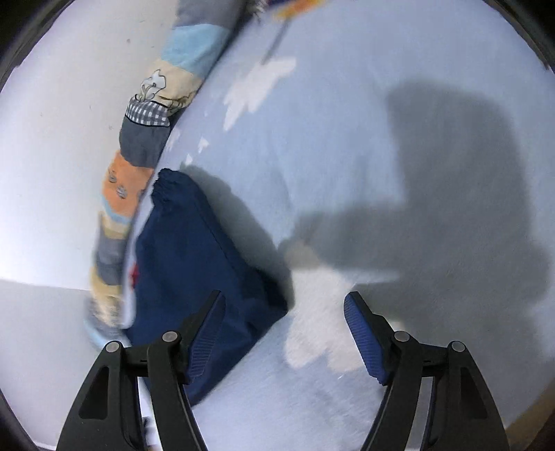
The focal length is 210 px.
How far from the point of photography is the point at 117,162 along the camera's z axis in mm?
446

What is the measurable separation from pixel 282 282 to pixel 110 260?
0.691 meters

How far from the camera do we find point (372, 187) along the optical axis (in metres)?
0.124

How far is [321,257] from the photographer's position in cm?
14.4

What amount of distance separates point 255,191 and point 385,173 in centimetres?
11.7

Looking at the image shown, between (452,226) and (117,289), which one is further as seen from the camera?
(117,289)

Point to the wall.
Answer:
(52,139)

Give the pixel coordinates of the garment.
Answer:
(194, 264)

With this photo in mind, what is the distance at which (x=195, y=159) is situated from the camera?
29.8 cm

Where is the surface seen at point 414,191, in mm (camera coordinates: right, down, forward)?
(79, -27, 107)

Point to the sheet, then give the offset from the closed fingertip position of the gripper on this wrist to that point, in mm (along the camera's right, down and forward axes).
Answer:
(347,139), offset (47, -108, 9)

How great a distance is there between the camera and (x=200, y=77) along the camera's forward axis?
0.355m

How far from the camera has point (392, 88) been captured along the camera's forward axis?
0.377 feet

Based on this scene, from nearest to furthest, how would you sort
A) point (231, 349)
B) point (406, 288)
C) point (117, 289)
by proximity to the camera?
1. point (406, 288)
2. point (231, 349)
3. point (117, 289)

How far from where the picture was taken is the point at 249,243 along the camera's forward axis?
0.192 meters

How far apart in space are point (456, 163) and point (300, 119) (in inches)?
5.19

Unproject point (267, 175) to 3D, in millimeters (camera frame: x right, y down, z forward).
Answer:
(-12, -55, 187)

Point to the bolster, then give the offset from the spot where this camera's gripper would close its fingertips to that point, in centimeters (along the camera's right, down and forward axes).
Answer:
(146, 139), offset (-32.8, -27.5, 27.4)

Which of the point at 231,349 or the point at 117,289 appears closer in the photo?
the point at 231,349

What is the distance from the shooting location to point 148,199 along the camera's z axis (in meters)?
0.477

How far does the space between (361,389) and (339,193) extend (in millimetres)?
136
